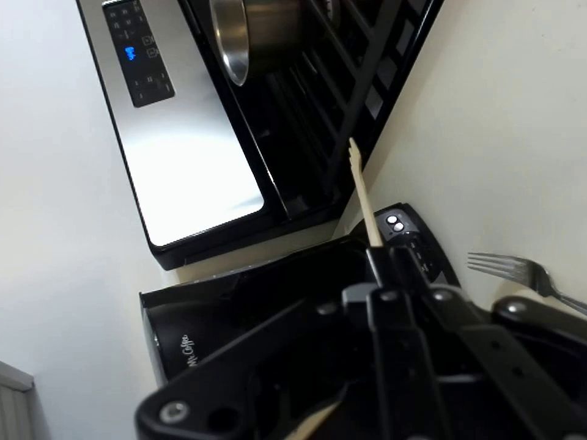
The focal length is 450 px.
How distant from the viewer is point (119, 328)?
2.220 ft

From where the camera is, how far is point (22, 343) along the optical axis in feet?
2.152

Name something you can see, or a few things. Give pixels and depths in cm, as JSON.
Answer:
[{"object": "countertop", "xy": [557, 153], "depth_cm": 31.6}, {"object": "fork", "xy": [536, 277], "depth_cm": 35.8}]

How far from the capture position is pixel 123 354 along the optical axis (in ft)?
2.166

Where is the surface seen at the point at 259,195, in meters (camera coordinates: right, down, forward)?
(-0.049, -0.035, 0.651)

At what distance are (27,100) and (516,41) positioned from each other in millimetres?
843

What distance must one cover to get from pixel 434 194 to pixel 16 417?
56.8 centimetres

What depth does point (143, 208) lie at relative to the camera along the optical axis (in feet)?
2.104

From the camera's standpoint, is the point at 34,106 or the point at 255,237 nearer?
the point at 255,237

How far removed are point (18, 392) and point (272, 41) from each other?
557 mm

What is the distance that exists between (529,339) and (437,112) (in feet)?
1.158

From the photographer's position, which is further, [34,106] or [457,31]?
[34,106]

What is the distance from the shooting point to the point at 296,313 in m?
0.117

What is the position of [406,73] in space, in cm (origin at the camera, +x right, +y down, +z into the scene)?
(11.6, -15.1, 45.8)

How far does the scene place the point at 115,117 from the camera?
2.351 ft

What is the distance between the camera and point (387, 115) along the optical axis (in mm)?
516

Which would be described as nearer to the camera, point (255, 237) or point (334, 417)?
point (334, 417)

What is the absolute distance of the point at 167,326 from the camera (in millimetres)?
450
